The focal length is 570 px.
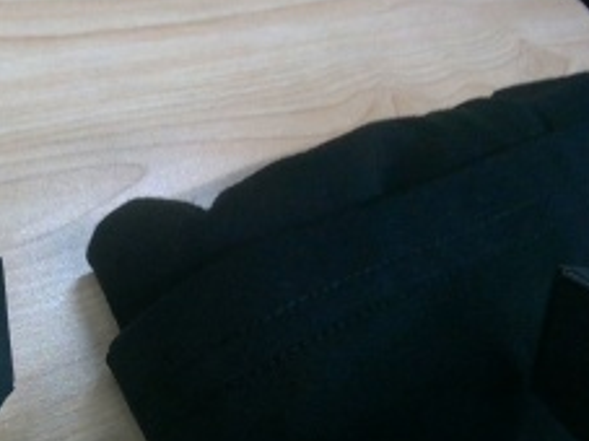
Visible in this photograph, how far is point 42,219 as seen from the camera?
0.410 feet

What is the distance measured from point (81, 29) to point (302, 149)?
75 mm

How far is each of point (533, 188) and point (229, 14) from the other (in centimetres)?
12.4

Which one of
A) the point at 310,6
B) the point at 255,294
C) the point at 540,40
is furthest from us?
the point at 540,40

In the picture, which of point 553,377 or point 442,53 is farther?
point 442,53

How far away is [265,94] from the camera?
0.181 metres

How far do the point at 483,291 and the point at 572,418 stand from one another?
22mm

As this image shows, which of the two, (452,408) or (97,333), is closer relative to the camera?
(452,408)

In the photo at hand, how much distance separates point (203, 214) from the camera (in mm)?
93

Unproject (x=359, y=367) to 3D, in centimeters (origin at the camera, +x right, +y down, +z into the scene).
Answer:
(0.9, 2.1, 8.3)

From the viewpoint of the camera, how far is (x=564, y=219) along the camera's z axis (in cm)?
11.5

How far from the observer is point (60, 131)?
0.457ft

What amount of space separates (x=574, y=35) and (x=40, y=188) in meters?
0.282

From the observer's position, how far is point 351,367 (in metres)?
0.082

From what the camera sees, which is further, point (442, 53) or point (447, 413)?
point (442, 53)

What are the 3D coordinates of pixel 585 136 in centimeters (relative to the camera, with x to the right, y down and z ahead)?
(6.4, -1.9, 13.6)

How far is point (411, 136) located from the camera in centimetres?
11.6

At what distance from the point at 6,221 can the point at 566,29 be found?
0.289 m

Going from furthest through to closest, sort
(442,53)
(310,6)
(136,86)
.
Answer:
(442,53) → (310,6) → (136,86)

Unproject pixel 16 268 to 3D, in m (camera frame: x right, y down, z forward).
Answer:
(-0.061, 0.011, 0.116)

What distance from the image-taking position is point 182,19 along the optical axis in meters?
0.182

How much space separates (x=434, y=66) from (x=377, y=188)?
14.8 centimetres

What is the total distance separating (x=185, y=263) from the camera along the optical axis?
87mm
